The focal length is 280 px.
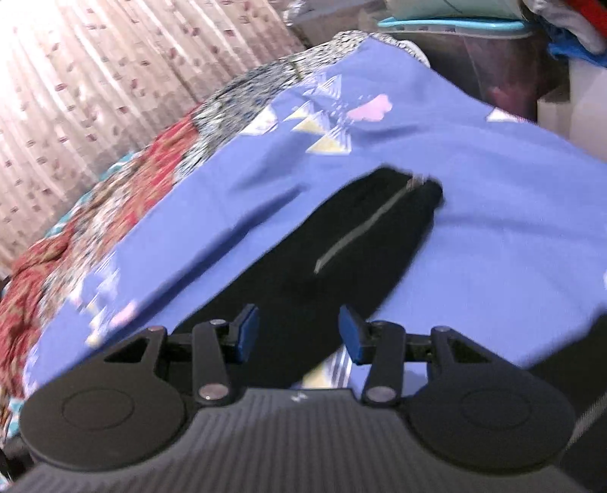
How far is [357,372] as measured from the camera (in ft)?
0.651

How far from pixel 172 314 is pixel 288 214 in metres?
0.227

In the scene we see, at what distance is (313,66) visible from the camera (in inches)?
18.26

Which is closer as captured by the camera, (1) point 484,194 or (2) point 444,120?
(1) point 484,194

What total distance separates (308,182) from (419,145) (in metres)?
0.164

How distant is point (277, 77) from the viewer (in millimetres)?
508

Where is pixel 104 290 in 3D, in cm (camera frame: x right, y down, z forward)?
(-37.4, 8.0, 44.5)

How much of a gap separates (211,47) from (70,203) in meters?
0.900

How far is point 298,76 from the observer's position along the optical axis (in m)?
0.467

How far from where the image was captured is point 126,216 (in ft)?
1.606

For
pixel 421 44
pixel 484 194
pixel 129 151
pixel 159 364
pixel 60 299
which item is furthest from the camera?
pixel 129 151

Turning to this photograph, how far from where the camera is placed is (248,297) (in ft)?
1.028

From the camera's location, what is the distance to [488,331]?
0.165 metres

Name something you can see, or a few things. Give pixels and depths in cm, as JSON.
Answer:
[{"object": "dark storage bin", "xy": [493, 72], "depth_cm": 30.6}]

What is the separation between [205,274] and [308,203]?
18.2 centimetres

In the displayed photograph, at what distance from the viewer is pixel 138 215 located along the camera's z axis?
0.468 meters

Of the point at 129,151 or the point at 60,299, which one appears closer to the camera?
the point at 60,299

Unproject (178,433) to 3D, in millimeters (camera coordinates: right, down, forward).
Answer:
(-23, 36, 42)
